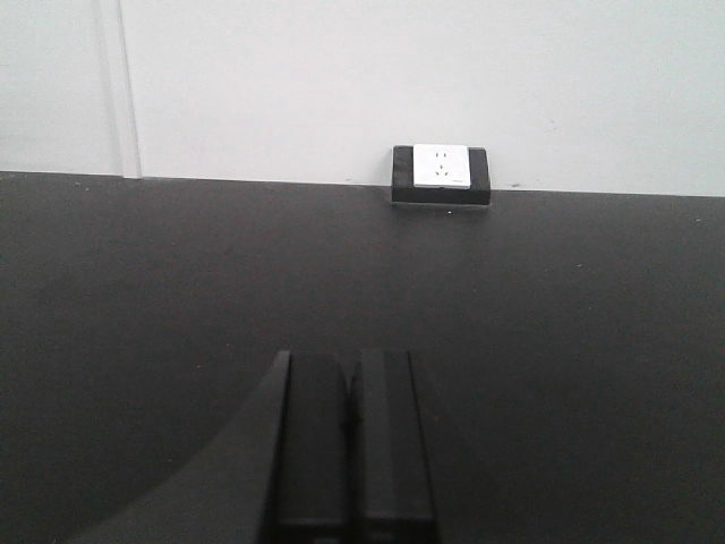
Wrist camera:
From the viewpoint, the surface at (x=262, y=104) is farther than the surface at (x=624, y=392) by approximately forty-four centimetres.
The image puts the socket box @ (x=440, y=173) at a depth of eighty-three centimetres.
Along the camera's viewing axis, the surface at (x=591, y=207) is eighty-three centimetres out.
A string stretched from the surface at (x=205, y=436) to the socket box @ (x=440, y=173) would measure fifty-eight centimetres.
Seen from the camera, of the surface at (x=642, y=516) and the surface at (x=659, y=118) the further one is the surface at (x=659, y=118).
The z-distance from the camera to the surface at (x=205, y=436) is thirty-six centimetres.
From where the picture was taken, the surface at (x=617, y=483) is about thirty-three centimetres away.
